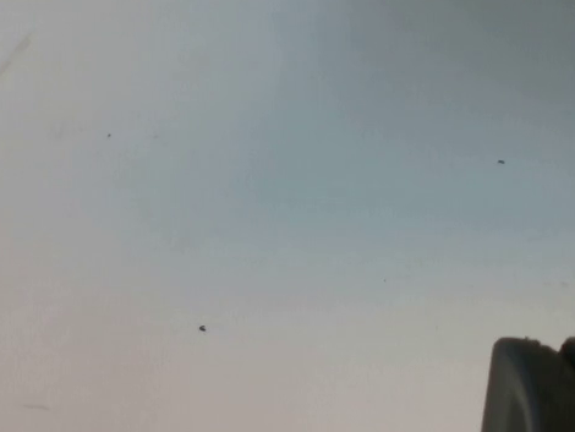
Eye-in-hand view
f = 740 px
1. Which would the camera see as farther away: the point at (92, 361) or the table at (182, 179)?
The table at (182, 179)
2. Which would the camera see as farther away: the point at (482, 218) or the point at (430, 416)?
The point at (482, 218)
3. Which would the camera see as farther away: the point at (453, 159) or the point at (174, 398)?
The point at (453, 159)
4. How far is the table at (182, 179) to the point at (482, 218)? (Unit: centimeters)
12.6 cm
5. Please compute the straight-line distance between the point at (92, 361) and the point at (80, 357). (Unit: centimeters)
0.5 cm
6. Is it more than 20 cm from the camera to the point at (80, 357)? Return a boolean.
True
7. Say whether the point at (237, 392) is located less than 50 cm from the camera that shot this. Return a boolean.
True
